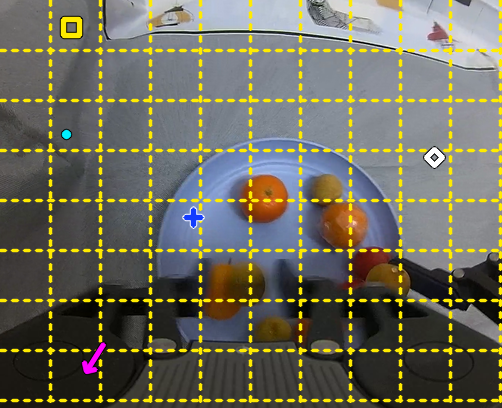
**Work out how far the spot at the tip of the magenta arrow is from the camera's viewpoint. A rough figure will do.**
roughly 4 centimetres

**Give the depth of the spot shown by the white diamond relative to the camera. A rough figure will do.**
roughly 26 centimetres

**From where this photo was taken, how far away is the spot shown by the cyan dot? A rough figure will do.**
roughly 18 centimetres

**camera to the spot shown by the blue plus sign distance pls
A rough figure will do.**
roughly 20 centimetres

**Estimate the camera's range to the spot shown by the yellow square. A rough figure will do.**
roughly 17 centimetres

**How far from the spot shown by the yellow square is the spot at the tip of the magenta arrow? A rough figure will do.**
roughly 26 centimetres

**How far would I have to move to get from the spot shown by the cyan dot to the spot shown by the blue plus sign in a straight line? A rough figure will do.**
roughly 13 centimetres

